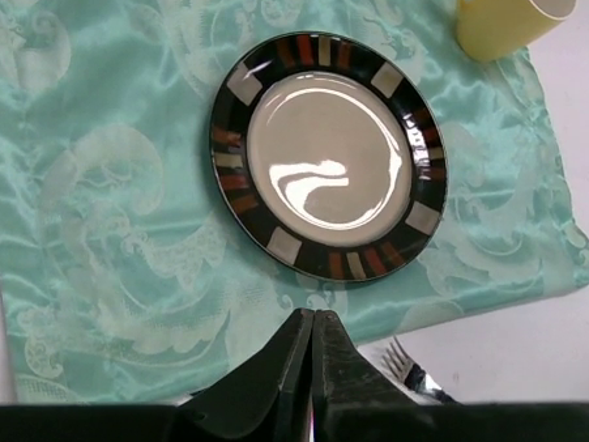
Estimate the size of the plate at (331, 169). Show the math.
True span ≈ 22.2 cm
Edge pixels: (256, 49), (401, 266)
Span in the image = sqrt((401 - 256)^2 + (266 - 49)^2) = 261 px
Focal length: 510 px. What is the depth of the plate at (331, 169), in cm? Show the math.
Depth = focal length * true span / span in the image = 510 * 22.2 / 261 = 43.4 cm
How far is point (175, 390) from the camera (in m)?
0.38
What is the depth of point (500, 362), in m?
0.51
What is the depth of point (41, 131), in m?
0.36
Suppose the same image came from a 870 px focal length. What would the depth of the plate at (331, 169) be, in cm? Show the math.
Depth = focal length * true span / span in the image = 870 * 22.2 / 261 = 74.0 cm
